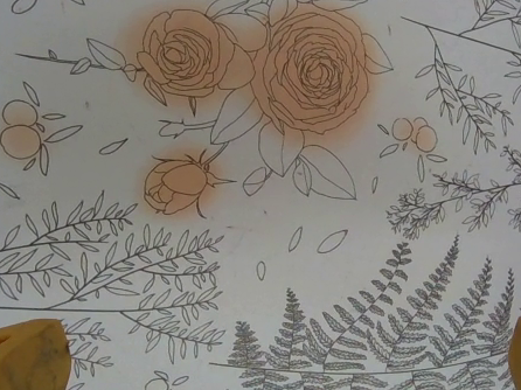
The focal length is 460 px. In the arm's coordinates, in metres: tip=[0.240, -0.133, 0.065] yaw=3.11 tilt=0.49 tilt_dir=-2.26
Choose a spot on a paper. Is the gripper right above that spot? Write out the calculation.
Paper: at (282, 139)
Spot straight below the gripper: (233, 266)
Error right in the picture ≈ 0.018 m
Error up in the picture ≈ 0.041 m
Picture right, in the arm's axes = (cos(yaw), sin(yaw)) = (cos(3.11), sin(3.11)) = (-1.000, 0.032)
Picture up, in the arm's axes = (-sin(yaw), cos(yaw)) = (-0.032, -1.000)
Move = error right × picture right + error up × picture up = 0.018 × (-1.000, 0.032) + 0.041 × (-0.032, -1.000) = (-0.019, -0.040) m
Goal = tip + move = (0.240, -0.133) + (-0.019, -0.040) = (0.221, -0.173) m
Length of the move = √((-0.019)² + (-0.040)²) = 0.044 m
Lined up (within 0.02 m)? 0.044 ≥ 0.02, so no
